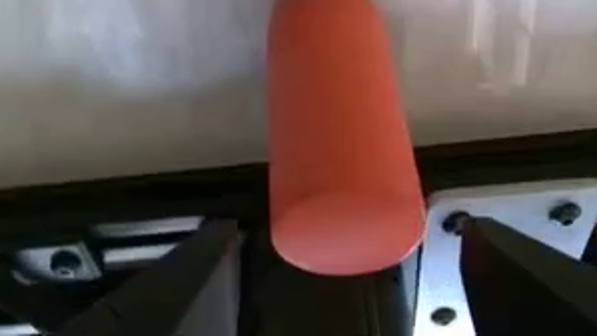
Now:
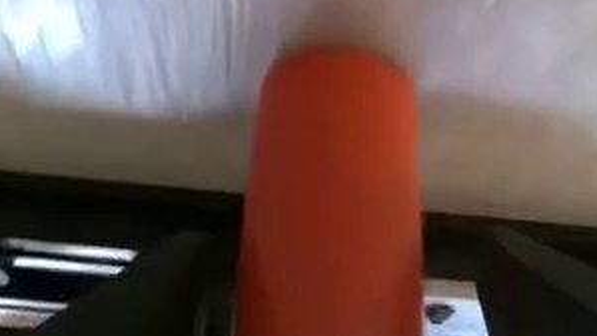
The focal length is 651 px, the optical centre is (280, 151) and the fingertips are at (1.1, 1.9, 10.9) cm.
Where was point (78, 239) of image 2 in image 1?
[152, 214]
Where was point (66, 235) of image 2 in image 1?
[143, 214]
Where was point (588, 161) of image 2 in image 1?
[543, 55]
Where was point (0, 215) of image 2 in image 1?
[88, 210]
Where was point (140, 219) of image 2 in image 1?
[195, 197]
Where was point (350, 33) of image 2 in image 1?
out of view
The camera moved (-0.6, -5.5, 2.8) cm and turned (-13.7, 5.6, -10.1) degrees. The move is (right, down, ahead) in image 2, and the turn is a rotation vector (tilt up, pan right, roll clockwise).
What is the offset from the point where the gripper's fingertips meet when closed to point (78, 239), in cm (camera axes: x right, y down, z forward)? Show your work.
Match in image 1: (152, 214)
Lens distortion: small
With the camera's turn undone = (152, 214) rotated by (13.7, -5.6, 10.1) degrees = (87, 28)
Parallax in y = 28 - 239 = -211 px
Pixels from centre = 28 - 151 = -123 px
Depth = (focal length * move down - pixels from centre * move ahead) / parallax = (651 * (-5.5) - (-123) * 2.8) / (-211) = (-3580.5 - (-344.4)) / (-211) = -3236.1 / (-211) = 15.3 cm
Right of the camera = (x - centre x) * depth / focal length = (78 - 280) * 15.3 / 651 = -4.7 cm
Down from the camera = (y - centre y) * depth / focal length = (239 - 151) * 15.3 / 651 = 2.1 cm
Offset = (right, down, depth) - fingertips = (-4.7, 2.1, 15.3) - (1.1, 1.9, 10.9) = (-5.8, 0.2, 4.4) cm
Between the fingers? no
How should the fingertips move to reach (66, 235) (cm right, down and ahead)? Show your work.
Match in image 1: (143, 214)
Lens distortion: small
With the camera's turn undone = (143, 214) rotated by (13.7, -5.6, 10.1) degrees = (78, 26)
Parallax in y = 26 - 235 = -209 px
Pixels from centre = 26 - 151 = -125 px
Depth = (focal length * move down - pixels from centre * move ahead) / parallax = (651 * (-5.5) - (-125) * 2.8) / (-209) = (-3580.5 - (-350)) / (-209) = -3230.5 / (-209) = 15.5 cm
Right of the camera = (x - centre x) * depth / focal length = (66 - 280) * 15.5 / 651 = -5.1 cm
Down from the camera = (y - centre y) * depth / focal length = (235 - 151) * 15.5 / 651 = 2.0 cm
Offset = (right, down, depth) - fingertips = (-5.1, 2.0, 15.5) - (1.1, 1.9, 10.9) = (-6.2, 0.1, 4.6) cm
Between the fingers? no
